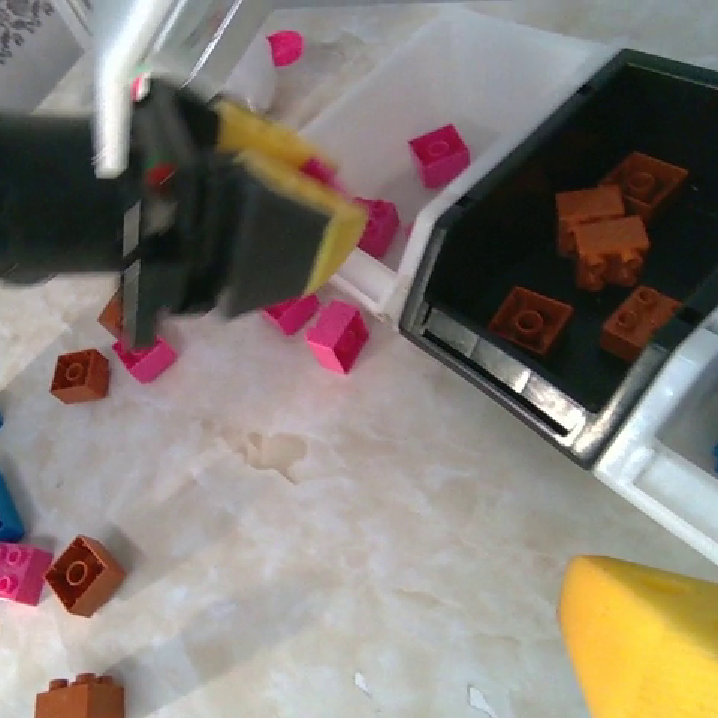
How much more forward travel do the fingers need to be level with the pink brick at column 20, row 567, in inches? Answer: Looks like 7.6 in.
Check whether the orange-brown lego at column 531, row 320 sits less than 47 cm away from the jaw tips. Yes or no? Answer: Yes
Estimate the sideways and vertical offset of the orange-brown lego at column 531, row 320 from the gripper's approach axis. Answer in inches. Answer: The gripper should go 5.4 in right and 1.6 in down.
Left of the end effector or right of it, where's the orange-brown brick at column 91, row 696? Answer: It's left for the orange-brown brick at column 91, row 696.
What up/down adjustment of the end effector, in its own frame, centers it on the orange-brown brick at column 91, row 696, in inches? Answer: You'd move 7.8 in down.
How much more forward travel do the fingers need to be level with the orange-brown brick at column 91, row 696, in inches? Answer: Around 4.7 in forward.
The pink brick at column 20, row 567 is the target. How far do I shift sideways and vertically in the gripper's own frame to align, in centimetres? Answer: The sideways and vertical offset from the gripper's axis to the pink brick at column 20, row 567 is 15.1 cm left and 18.8 cm down.
